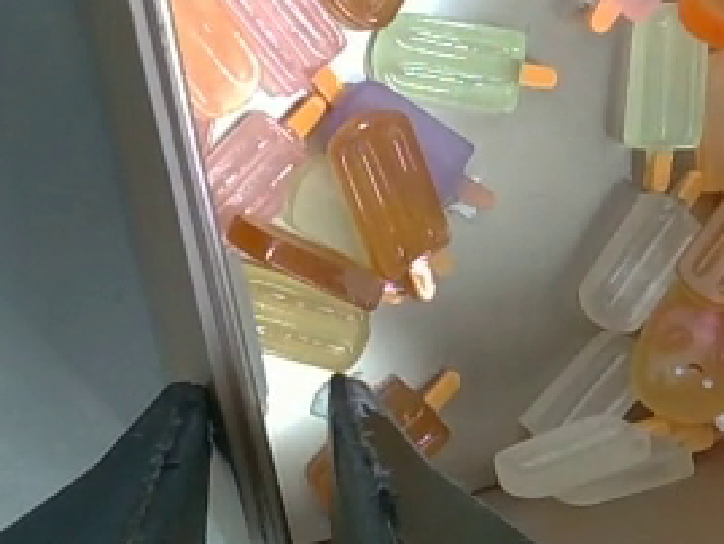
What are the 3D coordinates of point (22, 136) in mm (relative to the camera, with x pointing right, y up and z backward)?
(-56, 22, -168)

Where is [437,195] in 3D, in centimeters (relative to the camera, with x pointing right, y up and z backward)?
(1.3, 1.3, -18.5)

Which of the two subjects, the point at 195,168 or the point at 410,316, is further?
the point at 410,316

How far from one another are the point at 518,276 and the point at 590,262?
0.02 meters

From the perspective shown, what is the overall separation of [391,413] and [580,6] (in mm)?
83

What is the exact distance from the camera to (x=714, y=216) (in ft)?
0.69

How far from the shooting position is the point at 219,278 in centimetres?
13.0

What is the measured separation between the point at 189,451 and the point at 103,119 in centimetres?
7.5

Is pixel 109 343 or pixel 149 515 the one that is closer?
pixel 149 515

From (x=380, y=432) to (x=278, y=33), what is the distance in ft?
0.27

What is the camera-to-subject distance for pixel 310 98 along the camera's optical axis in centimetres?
18.0

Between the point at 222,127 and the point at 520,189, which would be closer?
the point at 222,127

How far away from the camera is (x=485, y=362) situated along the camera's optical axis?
20.5 centimetres

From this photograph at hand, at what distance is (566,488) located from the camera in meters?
0.20

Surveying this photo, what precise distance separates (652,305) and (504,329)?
0.096 feet

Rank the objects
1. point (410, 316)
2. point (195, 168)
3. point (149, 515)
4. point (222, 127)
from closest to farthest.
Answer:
point (149, 515)
point (195, 168)
point (222, 127)
point (410, 316)

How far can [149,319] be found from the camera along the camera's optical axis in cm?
18.1

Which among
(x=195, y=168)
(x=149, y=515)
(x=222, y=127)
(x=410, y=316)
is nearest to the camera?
(x=149, y=515)

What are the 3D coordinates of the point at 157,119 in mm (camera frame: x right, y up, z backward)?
(-24, 18, -123)

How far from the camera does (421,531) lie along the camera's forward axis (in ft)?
0.30

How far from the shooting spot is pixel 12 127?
6.57 inches

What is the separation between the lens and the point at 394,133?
18.1cm

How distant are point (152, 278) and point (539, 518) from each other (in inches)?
3.33
